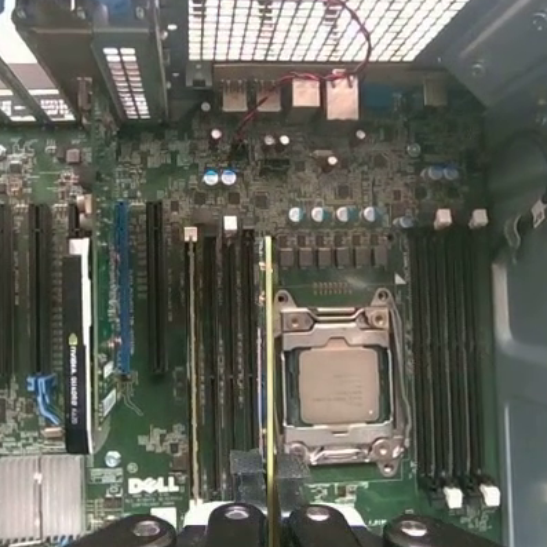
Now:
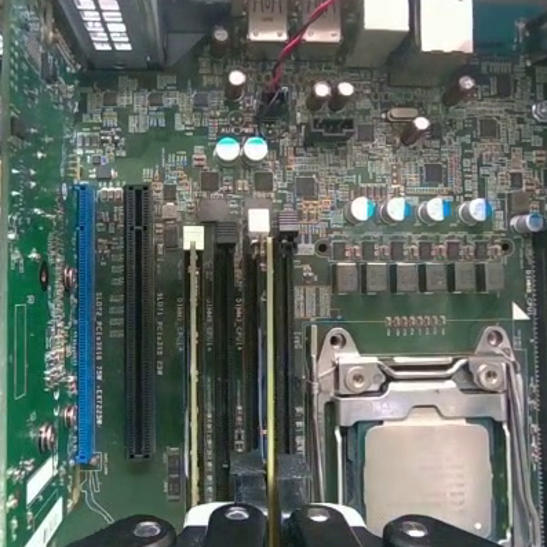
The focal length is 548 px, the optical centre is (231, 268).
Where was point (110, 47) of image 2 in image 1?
[138, 117]
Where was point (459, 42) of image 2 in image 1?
[350, 113]
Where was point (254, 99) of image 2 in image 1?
[227, 145]
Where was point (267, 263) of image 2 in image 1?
[236, 250]
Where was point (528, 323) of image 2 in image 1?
[405, 286]
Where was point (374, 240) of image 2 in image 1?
[305, 234]
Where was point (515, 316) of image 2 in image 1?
[397, 281]
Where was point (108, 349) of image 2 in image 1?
[136, 305]
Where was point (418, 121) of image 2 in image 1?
[330, 159]
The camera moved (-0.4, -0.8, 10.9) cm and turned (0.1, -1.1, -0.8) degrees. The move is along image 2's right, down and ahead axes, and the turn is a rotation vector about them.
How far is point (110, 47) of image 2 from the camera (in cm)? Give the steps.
Match in image 1: (138, 117)
Lens distortion: small
With the camera's turn undone = (138, 117) rotated by (-0.1, 1.1, 0.8) degrees = (151, 117)
Parallax in y = 117 - 47 = 70 px
Pixels from centre = 117 - 268 = -151 px
Depth = (focal length * move down - pixels from centre * move ahead) / parallax = (548 * (-0.8) - (-151) * 10.9) / 70 = (-438.4 - (-1645.9)) / 70 = 1207.5 / 70 = 17.2 cm
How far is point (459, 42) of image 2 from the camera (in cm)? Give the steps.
Match in image 1: (350, 113)
Lens distortion: small
With the camera's turn undone = (350, 113) rotated by (-0.1, 1.1, 0.8) degrees = (363, 115)
Parallax in x = 363 - 459 = -96 px
Pixels from centre = 363 - 231 = 132 px
Depth = (focal length * move right - pixels from centre * move ahead) / parallax = (548 * (-0.4) - 132 * 10.9) / (-96) = (-219.2 - 1438.8) / (-96) = -1658 / (-96) = 17.3 cm
